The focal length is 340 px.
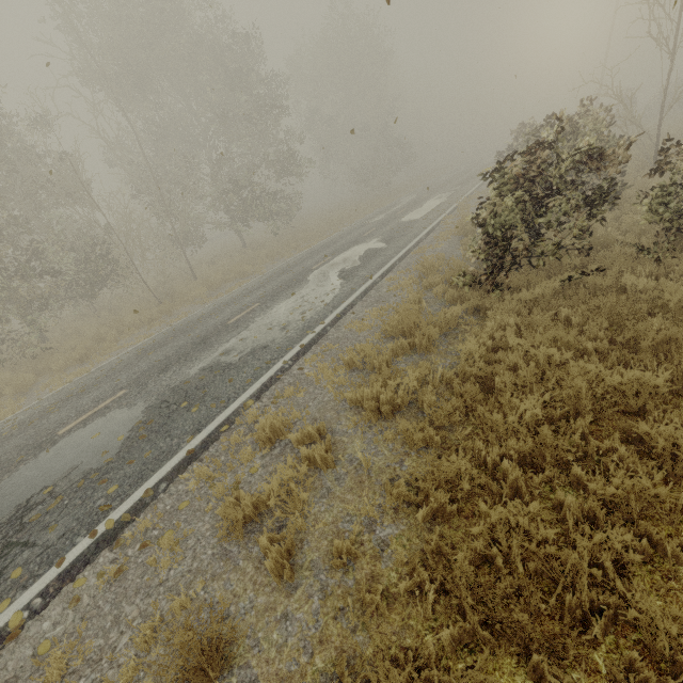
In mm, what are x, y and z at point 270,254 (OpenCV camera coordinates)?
(-4250, -5209, 20453)

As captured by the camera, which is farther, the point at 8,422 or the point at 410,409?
the point at 8,422

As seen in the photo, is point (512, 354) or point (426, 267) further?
point (426, 267)

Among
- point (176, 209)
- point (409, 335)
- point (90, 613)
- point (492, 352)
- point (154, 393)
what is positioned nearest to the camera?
point (90, 613)

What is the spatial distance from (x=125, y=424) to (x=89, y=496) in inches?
71.4

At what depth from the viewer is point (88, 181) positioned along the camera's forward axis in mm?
15180

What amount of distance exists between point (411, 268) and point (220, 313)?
6848 millimetres

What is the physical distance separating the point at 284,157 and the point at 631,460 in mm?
24703

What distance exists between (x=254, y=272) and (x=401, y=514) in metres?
16.6

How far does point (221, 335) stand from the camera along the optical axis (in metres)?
9.85

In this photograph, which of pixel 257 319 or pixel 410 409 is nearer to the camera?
pixel 410 409

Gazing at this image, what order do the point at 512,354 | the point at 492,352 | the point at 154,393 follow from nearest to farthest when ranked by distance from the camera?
the point at 512,354 → the point at 492,352 → the point at 154,393

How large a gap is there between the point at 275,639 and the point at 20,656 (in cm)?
276

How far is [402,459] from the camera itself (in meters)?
4.42

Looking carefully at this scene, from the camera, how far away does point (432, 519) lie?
3.72 meters

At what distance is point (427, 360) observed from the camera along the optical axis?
20.6 ft

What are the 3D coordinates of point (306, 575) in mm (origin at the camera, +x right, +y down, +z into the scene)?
(-346, 2339, 3410)

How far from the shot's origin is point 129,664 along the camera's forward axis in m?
3.02

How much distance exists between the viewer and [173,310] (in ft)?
51.7

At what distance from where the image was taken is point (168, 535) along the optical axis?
414 cm

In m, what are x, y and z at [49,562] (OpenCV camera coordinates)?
(-3.62, 2.75, 4.23)
